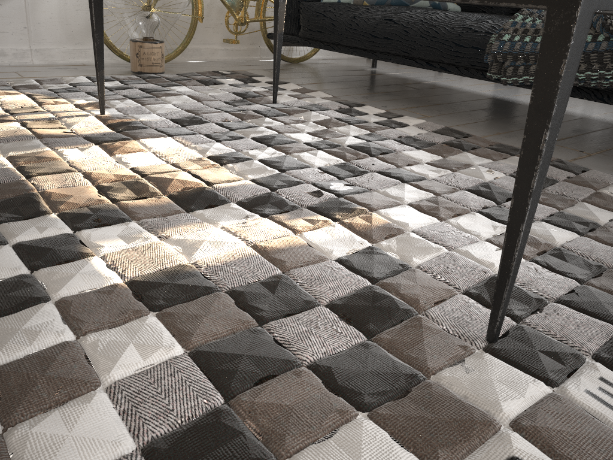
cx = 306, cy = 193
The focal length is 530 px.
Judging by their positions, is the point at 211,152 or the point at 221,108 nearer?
the point at 211,152

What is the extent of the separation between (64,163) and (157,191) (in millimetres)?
283

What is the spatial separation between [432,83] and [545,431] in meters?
2.76

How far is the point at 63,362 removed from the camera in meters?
0.61

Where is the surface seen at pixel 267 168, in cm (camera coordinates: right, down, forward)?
(-10, -7, 135)

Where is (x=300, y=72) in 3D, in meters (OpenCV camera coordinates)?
(-0.04, -0.71, 3.10)

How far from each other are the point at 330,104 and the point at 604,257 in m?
1.33

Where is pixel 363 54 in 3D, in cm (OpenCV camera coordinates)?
(27, -65, 247)

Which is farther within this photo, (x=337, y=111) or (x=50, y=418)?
(x=337, y=111)

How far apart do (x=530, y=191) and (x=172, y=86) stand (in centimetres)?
192

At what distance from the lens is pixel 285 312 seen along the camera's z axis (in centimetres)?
74

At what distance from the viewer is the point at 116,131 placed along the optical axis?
157 centimetres

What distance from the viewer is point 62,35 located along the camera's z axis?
2.73m

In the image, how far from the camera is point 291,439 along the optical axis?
1.73 ft

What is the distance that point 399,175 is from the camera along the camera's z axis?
1.37 m

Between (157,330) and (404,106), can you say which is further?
(404,106)

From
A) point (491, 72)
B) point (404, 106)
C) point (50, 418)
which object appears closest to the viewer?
point (50, 418)

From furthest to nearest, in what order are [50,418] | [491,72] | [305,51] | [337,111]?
[305,51] → [337,111] → [491,72] → [50,418]

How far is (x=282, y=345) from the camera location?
2.21 feet

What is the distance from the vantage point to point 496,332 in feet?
2.32

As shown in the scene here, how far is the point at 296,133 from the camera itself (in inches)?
67.1

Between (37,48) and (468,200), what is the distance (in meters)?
2.37

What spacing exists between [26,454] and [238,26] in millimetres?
3174
